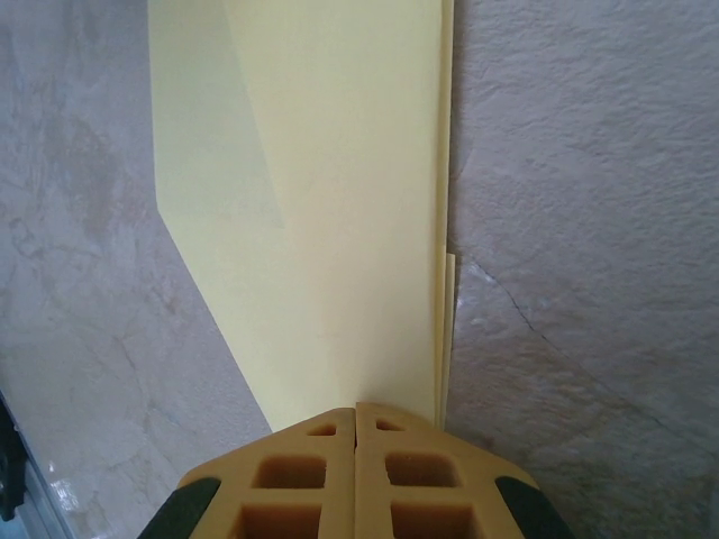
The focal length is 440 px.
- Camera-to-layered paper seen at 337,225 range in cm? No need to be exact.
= 9
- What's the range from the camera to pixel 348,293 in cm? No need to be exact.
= 9
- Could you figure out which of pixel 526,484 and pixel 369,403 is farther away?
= pixel 369,403
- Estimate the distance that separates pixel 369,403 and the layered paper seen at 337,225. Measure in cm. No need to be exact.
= 4
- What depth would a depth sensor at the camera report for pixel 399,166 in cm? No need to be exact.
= 8
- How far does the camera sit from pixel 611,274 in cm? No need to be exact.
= 6
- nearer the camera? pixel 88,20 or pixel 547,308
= pixel 547,308
